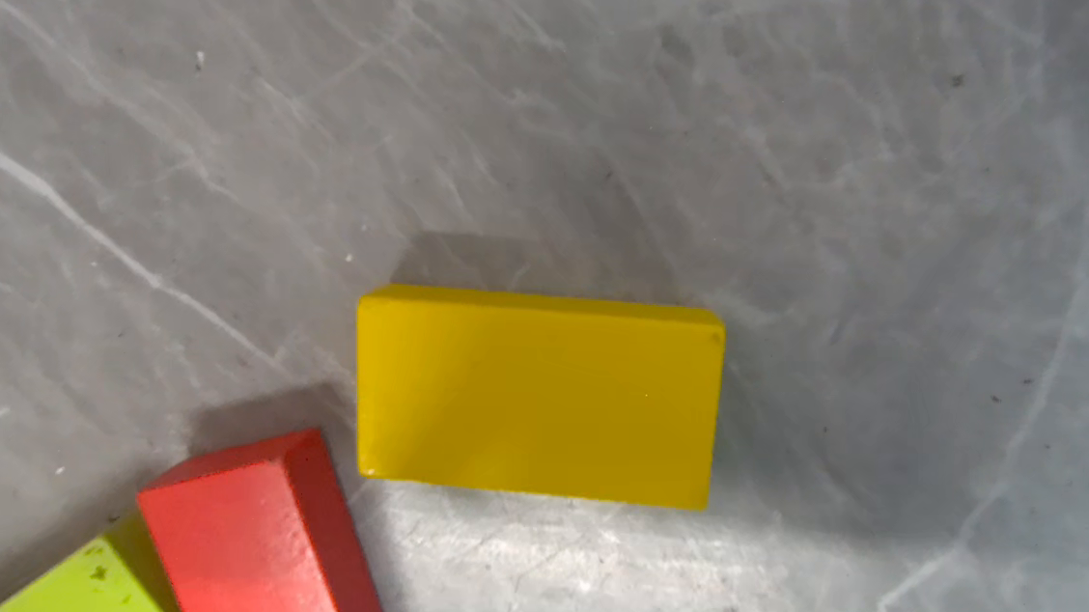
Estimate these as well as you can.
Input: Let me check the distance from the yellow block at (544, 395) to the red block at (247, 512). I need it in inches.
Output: 2.2 inches
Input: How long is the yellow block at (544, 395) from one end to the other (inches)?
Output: 2.3 inches
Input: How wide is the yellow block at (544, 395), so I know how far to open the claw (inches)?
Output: 1.2 inches
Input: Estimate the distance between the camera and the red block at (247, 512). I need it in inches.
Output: 4.5 inches
